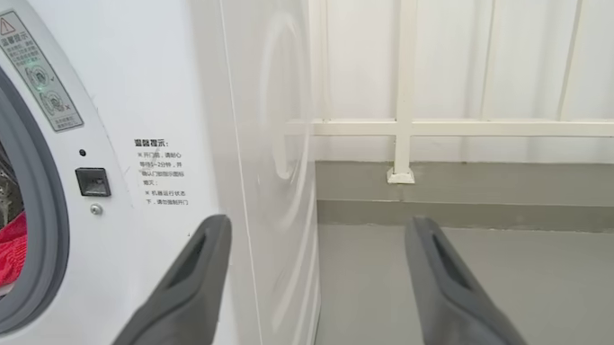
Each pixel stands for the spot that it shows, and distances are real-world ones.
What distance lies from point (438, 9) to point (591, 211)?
2.165 feet

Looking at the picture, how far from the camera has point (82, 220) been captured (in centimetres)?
33.2

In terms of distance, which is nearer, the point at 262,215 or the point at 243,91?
the point at 243,91

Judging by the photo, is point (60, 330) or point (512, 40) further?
point (512, 40)

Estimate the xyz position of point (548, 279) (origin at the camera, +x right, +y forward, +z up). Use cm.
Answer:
(52.6, 94.4, -23.4)

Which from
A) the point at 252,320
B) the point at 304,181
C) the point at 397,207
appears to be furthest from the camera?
the point at 397,207

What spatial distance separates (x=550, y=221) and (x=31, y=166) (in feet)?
3.785

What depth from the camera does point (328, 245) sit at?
3.626 feet

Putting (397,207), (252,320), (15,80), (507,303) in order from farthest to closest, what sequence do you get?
(397,207), (507,303), (252,320), (15,80)

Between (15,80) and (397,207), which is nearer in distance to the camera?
(15,80)

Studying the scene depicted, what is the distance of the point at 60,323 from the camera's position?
1.246 ft

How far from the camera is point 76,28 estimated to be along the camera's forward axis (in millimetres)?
256

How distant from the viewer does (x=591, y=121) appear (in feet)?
3.783

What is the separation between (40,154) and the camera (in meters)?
0.316

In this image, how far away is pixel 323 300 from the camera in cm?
90.9

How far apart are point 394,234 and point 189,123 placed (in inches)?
37.18

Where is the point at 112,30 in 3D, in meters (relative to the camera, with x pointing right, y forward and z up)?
(-0.111, 0.253, 0.081)

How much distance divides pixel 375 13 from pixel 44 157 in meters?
1.071

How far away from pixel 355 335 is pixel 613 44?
995 mm

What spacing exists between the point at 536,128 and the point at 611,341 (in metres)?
0.586

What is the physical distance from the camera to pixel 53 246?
34.3cm

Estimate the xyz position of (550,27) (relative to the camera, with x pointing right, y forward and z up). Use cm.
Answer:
(64.2, 117.2, 38.3)

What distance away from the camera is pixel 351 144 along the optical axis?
1.374m
